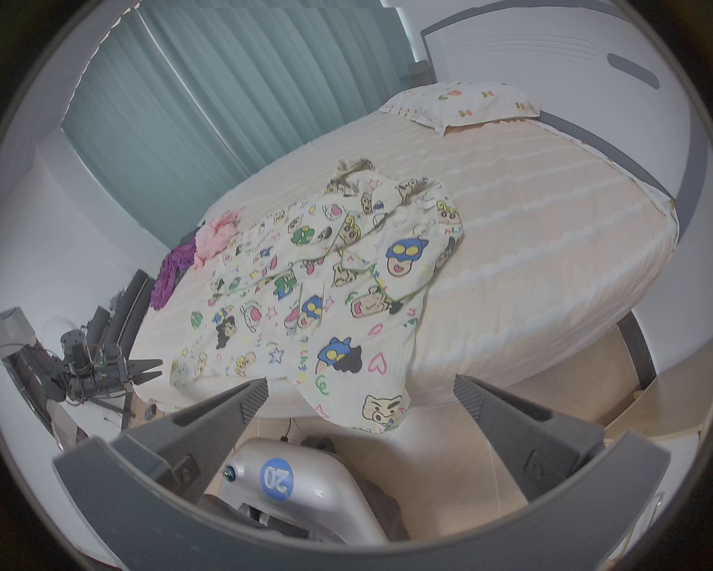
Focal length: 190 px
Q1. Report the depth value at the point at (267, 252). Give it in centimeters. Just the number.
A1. 40

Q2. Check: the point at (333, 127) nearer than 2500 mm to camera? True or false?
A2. true

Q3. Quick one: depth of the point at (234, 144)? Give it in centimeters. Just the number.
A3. 122

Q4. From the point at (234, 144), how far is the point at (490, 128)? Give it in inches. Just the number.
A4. 71

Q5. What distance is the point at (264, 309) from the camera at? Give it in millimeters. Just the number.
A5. 298

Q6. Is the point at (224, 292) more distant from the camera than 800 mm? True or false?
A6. false

